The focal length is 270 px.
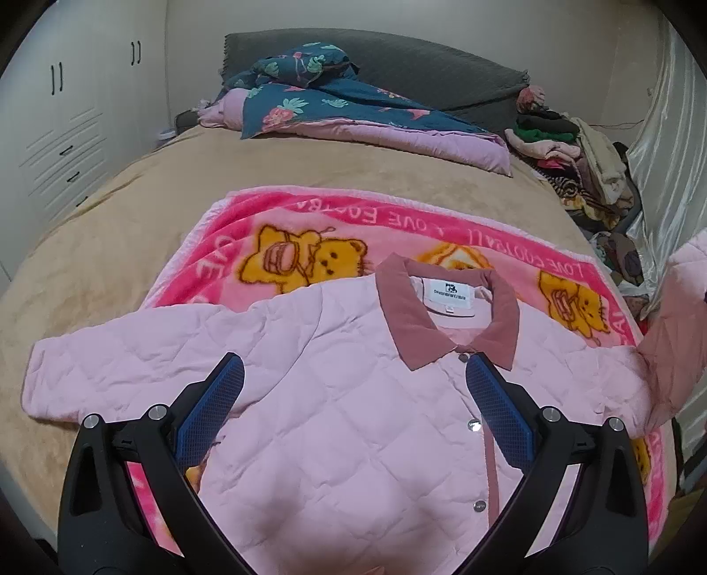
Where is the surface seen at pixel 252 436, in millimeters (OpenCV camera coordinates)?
(-100, 154, 223)

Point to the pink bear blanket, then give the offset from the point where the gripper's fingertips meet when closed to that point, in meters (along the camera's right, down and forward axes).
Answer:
(283, 247), offset (-0.125, -0.095, 0.343)

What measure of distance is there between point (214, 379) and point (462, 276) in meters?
0.428

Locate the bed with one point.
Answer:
(110,230)

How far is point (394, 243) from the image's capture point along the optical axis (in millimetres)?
524

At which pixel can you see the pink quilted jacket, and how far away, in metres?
(335, 398), 0.271 metres

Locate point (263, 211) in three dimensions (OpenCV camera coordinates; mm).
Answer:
(-190, -147, 539)

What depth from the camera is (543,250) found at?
0.592 meters

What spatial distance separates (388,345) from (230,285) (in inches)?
10.18

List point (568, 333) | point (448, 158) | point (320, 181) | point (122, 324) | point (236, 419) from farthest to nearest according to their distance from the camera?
point (448, 158), point (320, 181), point (568, 333), point (122, 324), point (236, 419)

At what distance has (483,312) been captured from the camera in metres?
0.392

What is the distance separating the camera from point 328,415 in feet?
0.839

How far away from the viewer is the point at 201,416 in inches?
2.71

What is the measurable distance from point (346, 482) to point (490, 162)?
4.062 ft

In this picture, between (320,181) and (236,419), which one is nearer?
(236,419)

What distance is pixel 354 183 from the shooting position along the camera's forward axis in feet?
2.458

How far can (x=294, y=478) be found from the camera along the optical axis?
20.1cm

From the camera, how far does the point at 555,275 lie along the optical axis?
490 millimetres

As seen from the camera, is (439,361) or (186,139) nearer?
(439,361)

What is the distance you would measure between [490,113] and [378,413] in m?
1.980
